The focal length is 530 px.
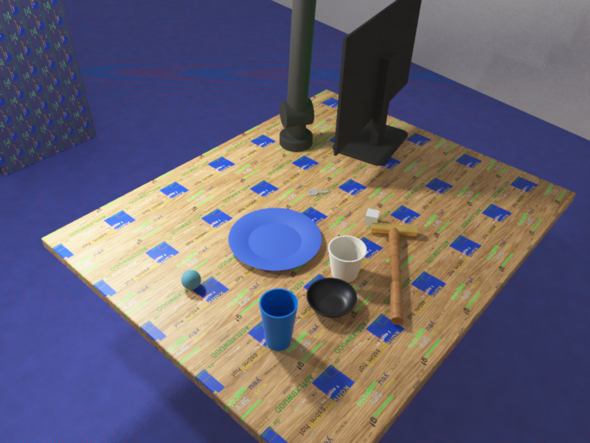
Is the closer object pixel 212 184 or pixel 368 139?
pixel 212 184

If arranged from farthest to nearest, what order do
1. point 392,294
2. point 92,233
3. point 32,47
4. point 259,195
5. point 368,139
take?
point 32,47 → point 368,139 → point 259,195 → point 92,233 → point 392,294

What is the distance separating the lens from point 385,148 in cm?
159.4

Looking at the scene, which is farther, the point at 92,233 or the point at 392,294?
the point at 92,233

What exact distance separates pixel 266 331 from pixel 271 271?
219 millimetres

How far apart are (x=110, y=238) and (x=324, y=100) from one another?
904 millimetres

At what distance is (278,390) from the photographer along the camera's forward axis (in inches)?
38.50

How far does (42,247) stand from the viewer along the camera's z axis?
2.27 meters

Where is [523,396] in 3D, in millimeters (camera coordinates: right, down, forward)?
(763, 585, 1782)

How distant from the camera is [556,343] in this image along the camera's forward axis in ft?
6.41

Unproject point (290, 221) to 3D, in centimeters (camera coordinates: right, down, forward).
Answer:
(-1.2, 0.1, 132.8)

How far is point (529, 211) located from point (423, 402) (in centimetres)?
74.4

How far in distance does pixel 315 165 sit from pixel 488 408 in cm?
98.8

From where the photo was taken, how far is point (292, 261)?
1219mm

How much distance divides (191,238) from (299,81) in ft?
1.71

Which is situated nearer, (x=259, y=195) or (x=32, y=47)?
(x=259, y=195)

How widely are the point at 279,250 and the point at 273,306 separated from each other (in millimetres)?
238

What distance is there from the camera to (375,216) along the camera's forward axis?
1.32m

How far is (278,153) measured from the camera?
1574 millimetres

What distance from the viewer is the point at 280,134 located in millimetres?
1591

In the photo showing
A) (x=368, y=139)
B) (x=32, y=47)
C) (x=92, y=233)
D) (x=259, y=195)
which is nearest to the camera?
(x=92, y=233)

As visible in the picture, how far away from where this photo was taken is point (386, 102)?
1.53m

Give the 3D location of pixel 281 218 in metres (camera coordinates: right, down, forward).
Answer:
(-0.034, -0.006, 1.335)
